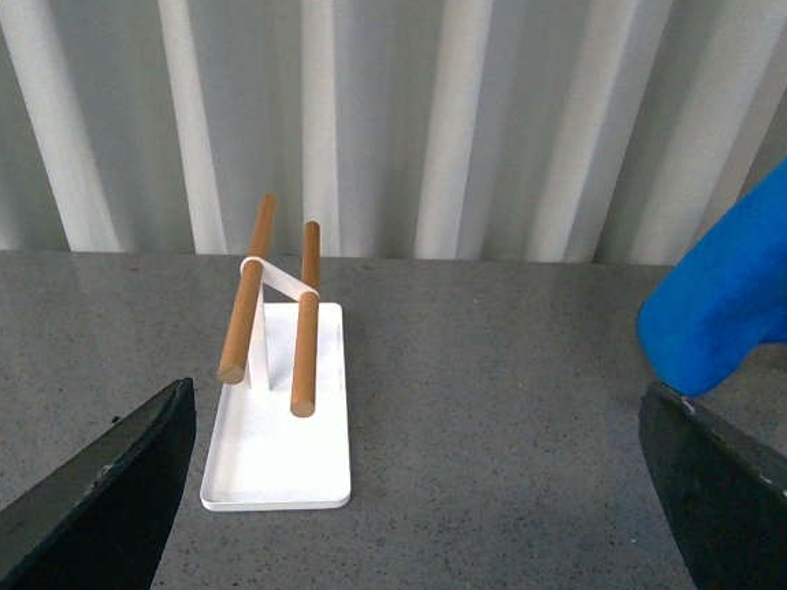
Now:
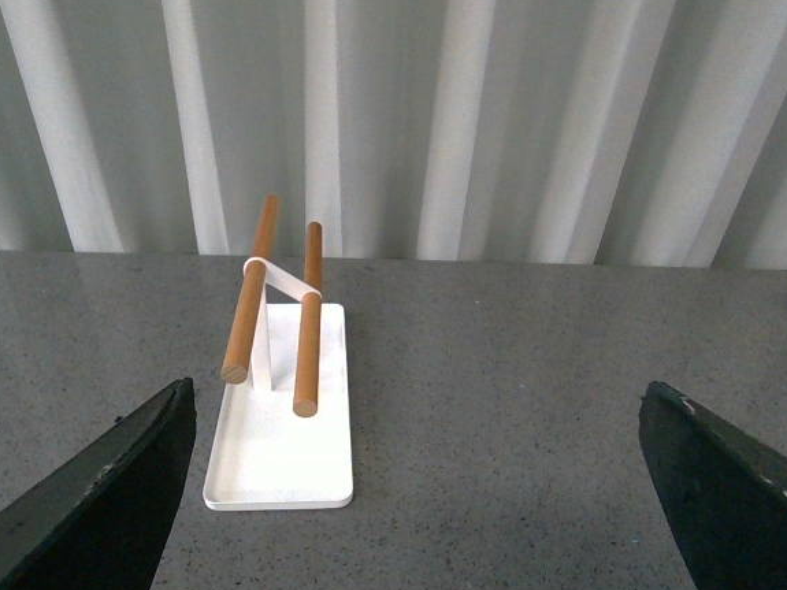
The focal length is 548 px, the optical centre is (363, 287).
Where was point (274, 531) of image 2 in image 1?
[271, 532]
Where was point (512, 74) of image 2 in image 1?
[510, 72]
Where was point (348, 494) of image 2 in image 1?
[346, 495]
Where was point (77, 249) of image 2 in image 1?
[73, 249]
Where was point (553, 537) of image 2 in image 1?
[552, 536]
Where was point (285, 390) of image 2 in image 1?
[282, 390]
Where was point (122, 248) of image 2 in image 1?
[119, 248]
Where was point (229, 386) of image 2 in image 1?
[226, 386]
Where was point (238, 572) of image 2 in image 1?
[236, 573]
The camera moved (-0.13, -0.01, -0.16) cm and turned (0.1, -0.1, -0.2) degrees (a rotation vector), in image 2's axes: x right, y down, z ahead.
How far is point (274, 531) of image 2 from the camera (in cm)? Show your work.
Match in image 1: (271, 532)
Lens distortion: small
Without the rotation = (271, 532) rotated by (-0.1, 0.1, 0.2) degrees = (271, 533)
Shift in x = 271 - 274 = -3 px, too small to triangulate
Depth ≈ 37.5 cm
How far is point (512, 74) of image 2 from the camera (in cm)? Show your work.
Match in image 1: (510, 72)
Lens distortion: small
Without the rotation = (510, 72) rotated by (-0.1, 0.1, 0.2) degrees = (512, 74)
Shift in x = 512 - 512 = 0 px, too small to triangulate
Depth ≈ 59.8 cm
